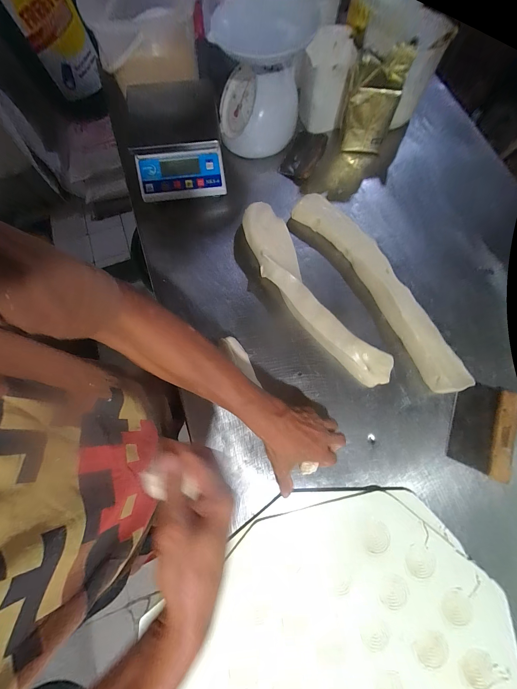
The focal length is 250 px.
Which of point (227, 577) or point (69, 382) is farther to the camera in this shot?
point (227, 577)

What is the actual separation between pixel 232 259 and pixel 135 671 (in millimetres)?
529

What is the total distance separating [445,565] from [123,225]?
5.807ft

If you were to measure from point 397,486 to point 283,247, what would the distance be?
45.6cm

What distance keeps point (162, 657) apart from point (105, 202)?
1688mm

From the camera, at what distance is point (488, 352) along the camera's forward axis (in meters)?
0.471

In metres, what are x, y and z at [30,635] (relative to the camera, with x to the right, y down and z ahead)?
(-0.151, 0.193, 0.167)

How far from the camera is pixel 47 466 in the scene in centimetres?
20.2

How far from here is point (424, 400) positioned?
448 mm

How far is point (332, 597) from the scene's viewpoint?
0.366 metres

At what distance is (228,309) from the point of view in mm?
501

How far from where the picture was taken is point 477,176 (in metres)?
0.559

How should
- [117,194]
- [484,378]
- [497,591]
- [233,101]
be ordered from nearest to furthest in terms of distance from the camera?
[497,591]
[484,378]
[233,101]
[117,194]

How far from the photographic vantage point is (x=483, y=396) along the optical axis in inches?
17.22

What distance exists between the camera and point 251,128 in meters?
0.546

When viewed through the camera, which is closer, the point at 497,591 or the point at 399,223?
the point at 497,591

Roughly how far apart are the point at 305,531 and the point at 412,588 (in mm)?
165

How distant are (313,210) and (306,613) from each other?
681 millimetres

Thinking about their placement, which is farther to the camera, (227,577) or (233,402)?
(227,577)

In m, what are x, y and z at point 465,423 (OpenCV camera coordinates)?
(0.352, 0.134, 0.428)

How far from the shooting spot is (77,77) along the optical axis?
989mm

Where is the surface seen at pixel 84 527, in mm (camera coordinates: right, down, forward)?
(-145, 153, 211)

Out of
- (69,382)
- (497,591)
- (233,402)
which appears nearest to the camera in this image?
(69,382)
